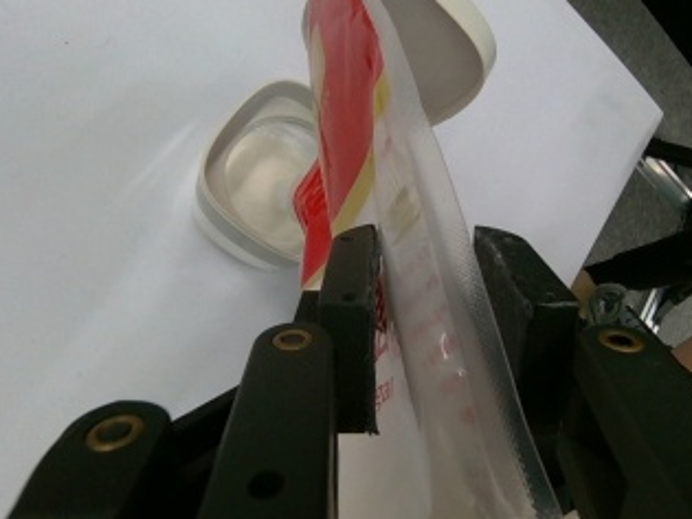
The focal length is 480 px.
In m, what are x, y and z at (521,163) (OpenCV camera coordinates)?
(0.145, -0.078, 0.382)

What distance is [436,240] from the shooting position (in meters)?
0.087

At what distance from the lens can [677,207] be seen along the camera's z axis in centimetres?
139.0

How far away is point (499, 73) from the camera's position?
38.0cm

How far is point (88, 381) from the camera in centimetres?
27.8

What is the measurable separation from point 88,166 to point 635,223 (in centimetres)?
147.3

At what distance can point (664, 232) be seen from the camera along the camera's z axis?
4.546 feet

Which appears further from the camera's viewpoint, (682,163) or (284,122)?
(682,163)

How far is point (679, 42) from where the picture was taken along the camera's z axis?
119.8cm

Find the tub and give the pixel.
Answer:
(253, 183)

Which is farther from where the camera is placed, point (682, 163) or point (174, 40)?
point (682, 163)

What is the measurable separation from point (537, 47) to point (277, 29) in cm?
22.0

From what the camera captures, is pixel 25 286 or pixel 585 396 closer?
pixel 585 396

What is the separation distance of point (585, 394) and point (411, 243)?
1.61 inches

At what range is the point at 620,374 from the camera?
6.4 centimetres

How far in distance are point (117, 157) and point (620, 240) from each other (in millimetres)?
1401

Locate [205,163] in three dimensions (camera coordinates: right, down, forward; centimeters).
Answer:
(-5.8, -4.0, 20.3)

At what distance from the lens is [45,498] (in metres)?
0.052

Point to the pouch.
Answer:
(352, 95)
